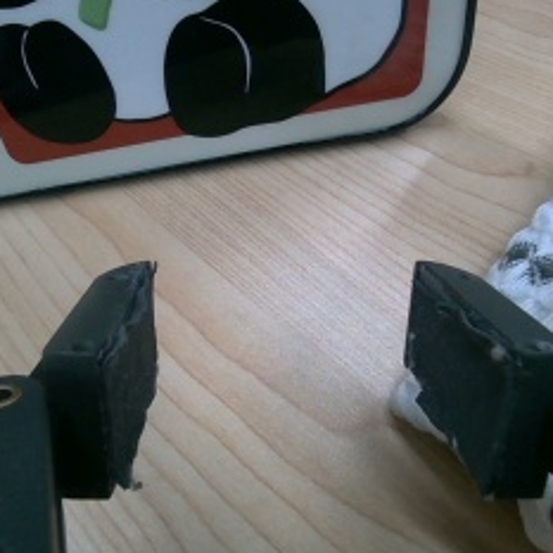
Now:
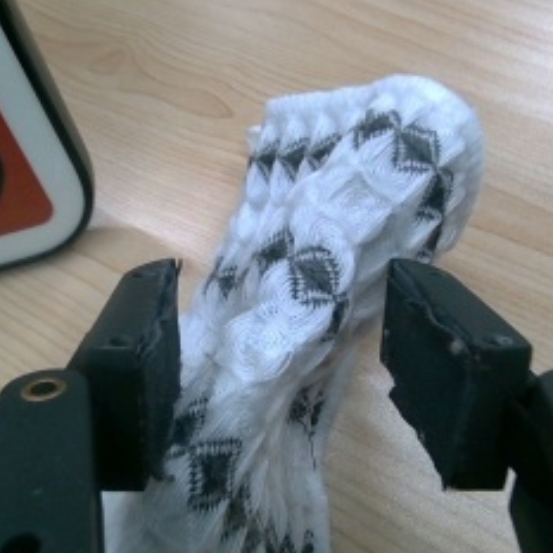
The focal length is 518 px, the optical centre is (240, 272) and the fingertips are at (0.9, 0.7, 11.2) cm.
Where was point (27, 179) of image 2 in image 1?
[416, 45]
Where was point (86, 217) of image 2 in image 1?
[444, 95]
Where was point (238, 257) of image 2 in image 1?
out of view
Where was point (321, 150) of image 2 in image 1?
out of view
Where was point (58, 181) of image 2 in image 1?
[440, 52]
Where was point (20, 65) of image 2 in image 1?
out of view
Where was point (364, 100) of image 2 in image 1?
out of view
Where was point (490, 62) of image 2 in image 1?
out of view
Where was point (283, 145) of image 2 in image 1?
out of view
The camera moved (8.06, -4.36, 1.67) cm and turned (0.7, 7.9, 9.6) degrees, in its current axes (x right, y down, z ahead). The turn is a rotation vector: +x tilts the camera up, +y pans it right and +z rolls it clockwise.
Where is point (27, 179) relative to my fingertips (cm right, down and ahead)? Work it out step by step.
In image 1: (416, 45)
Lens distortion: small
Corrected for the turn = (416, 45) rotated by (-0.7, -7.9, -9.6) degrees = (301, 40)
Shift in x = 301 - 27 = 274 px
Pixels from centre = 301 - 240 = 61 px
Depth = (focal length * move right - pixels from centre * move ahead) / shift = (518 * 8.06 - 61 * 1.67) / 274 = (4175.08 - 101.87) / 274 = 4073.21 / 274 = 14.9 cm
Right of the camera = (x - centre x) * depth / focal length = (27 - 240) * 14.9 / 518 = -6.1 cm
Down from the camera = (y - centre y) * depth / focal length = (179 - 272) * 14.9 / 518 = -2.7 cm
Offset = (right, down, depth) - fingertips = (-6.1, -2.7, 14.9) - (0.9, 0.7, 11.2) = (-7.0, -3.4, 3.7) cm
Would the fingertips close on that exact spot? no
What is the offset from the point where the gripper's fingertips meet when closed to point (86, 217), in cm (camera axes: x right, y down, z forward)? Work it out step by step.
In image 1: (444, 95)
Lens distortion: small
Corrected for the turn = (444, 95) rotated by (-0.7, -7.9, -9.6) degrees = (335, 84)
Shift in x = 335 - 86 = 249 px
Pixels from centre = 335 - 240 = 95 px
Depth = (focal length * move right - pixels from centre * move ahead) / shift = (518 * 8.06 - 95 * 1.67) / 249 = (4175.08 - 158.65) / 249 = 4016.43 / 249 = 16.1 cm
Right of the camera = (x - centre x) * depth / focal length = (86 - 240) * 16.1 / 518 = -4.8 cm
Down from the camera = (y - centre y) * depth / focal length = (217 - 272) * 16.1 / 518 = -1.7 cm
Offset = (right, down, depth) - fingertips = (-4.8, -1.7, 16.1) - (0.9, 0.7, 11.2) = (-5.7, -2.4, 4.9) cm
Would the fingertips close on that exact spot? no
